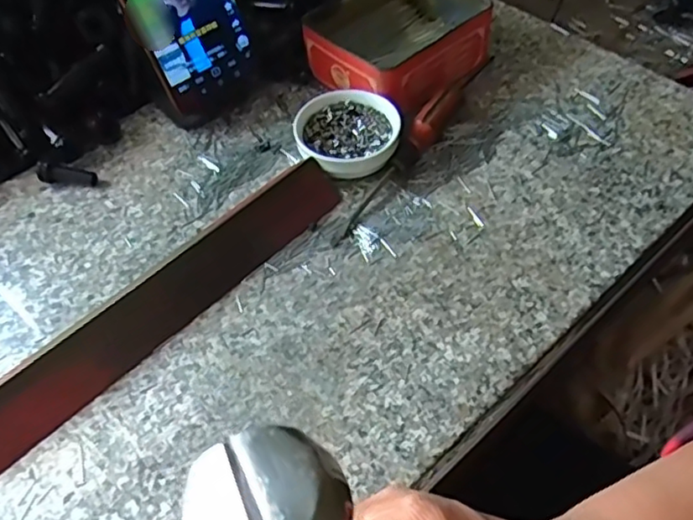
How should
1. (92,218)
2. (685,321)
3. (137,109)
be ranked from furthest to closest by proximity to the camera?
(685,321)
(137,109)
(92,218)

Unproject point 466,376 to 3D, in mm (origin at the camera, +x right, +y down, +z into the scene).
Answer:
(65, 63, 330)

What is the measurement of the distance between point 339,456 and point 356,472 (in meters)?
0.013

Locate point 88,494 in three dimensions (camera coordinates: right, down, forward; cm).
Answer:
(-12.8, 11.6, 30.3)

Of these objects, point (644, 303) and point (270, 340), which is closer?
point (270, 340)

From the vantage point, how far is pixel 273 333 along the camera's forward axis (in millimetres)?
353

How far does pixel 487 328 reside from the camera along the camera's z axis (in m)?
0.347

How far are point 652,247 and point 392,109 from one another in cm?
19.2

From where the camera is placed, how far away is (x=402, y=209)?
405 mm

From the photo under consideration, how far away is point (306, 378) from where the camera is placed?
334mm

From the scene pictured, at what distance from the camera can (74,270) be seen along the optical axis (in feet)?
1.280

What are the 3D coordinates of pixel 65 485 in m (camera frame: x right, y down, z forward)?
(-0.141, 0.113, 0.306)

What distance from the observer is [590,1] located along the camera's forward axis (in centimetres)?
59.5

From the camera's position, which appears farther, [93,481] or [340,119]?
[340,119]

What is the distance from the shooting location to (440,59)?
1.459ft

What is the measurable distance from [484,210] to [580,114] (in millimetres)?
123

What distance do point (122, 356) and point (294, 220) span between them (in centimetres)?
13.4

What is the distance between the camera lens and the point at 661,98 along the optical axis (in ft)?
1.510

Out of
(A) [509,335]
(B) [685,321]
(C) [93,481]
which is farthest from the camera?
(B) [685,321]

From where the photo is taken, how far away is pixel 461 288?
365mm

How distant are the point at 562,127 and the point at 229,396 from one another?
0.303 metres

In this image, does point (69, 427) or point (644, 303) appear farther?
point (644, 303)

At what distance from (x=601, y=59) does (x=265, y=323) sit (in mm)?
350
